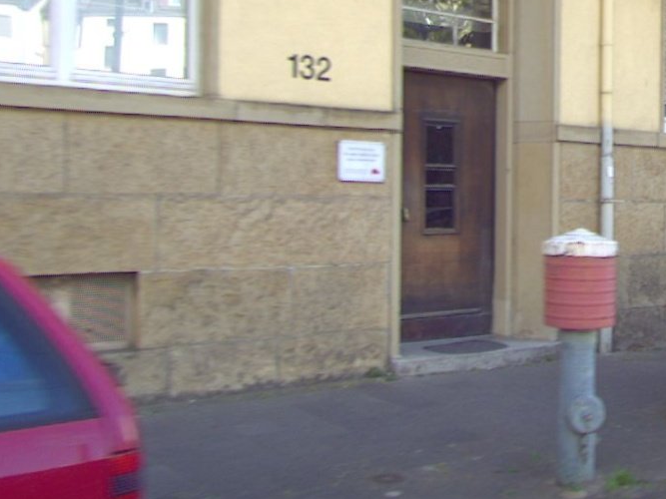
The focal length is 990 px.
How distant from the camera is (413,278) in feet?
28.8

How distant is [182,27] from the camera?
7404 millimetres

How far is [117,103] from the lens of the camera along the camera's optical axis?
22.6ft

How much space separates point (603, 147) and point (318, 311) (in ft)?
10.6

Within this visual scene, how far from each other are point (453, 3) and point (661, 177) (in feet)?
9.68

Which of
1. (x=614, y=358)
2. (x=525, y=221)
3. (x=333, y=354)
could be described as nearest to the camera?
(x=333, y=354)

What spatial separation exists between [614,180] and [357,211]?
2726 mm

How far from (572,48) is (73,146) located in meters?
4.45

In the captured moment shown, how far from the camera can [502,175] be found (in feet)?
29.8

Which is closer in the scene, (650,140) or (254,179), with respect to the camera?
(254,179)

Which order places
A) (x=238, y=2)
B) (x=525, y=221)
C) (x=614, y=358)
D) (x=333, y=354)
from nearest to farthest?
(x=238, y=2)
(x=333, y=354)
(x=614, y=358)
(x=525, y=221)

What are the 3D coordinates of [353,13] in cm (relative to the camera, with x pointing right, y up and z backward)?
(17, 176, -776)

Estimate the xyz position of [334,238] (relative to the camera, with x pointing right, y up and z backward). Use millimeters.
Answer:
(37, 88, -7713)

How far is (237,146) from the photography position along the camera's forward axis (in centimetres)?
732

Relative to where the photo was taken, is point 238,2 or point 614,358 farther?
point 614,358

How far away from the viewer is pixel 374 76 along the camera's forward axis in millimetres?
7877

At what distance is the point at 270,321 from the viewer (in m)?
7.52

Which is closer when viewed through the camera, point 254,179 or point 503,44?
point 254,179

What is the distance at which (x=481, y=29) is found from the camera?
9.53m

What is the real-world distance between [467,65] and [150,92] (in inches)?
118

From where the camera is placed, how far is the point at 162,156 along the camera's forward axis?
23.2ft

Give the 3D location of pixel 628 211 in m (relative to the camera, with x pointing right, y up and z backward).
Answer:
(2.84, 0.34, -9.24)

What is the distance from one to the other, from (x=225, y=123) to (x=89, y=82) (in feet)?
2.96
